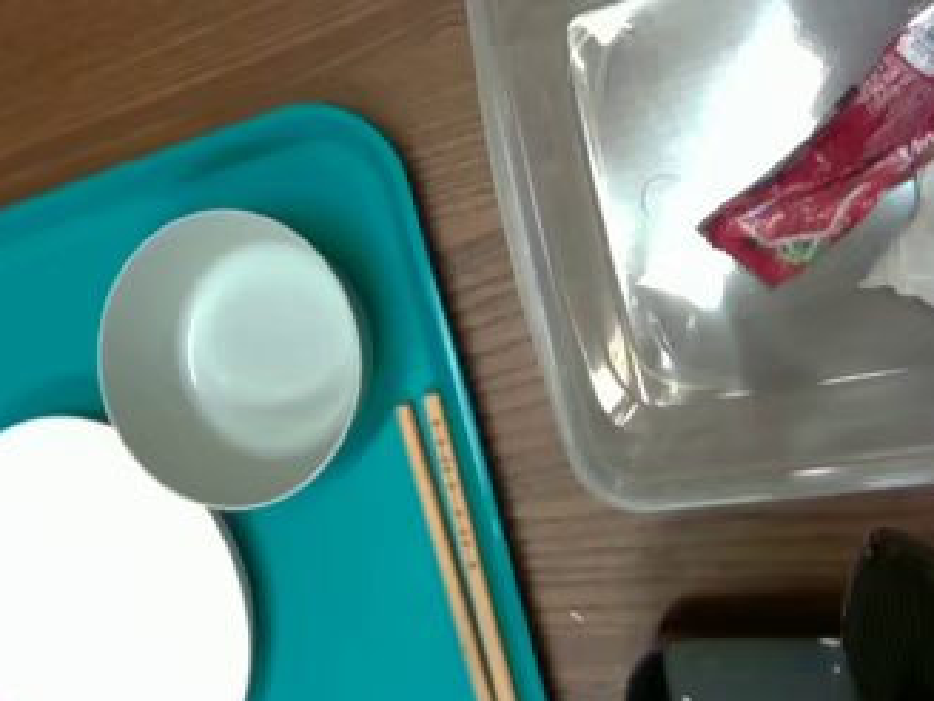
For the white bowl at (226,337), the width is 11.2 centimetres.
